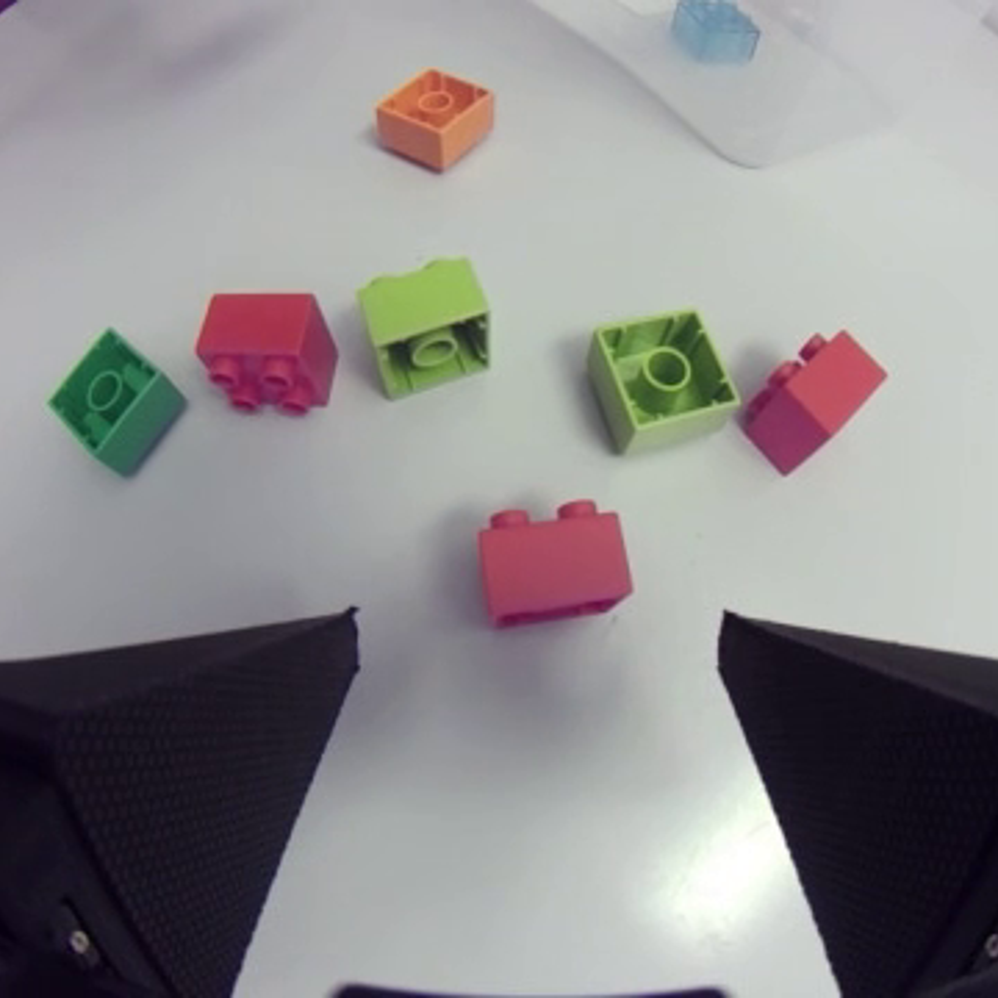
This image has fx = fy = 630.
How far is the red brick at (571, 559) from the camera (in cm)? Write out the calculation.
Real size ~ 3.1 cm
Endpoints: (481, 573), (624, 551)
Size in pixels = sqrt((624 - 481)**2 + (573 - 551)**2) = 145 px
Depth = focal length * real size / size in pixels = 630 * 3.1 / 145 = 13.5 cm
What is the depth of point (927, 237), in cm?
22.6
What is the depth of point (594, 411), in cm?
18.3
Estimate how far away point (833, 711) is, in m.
0.069
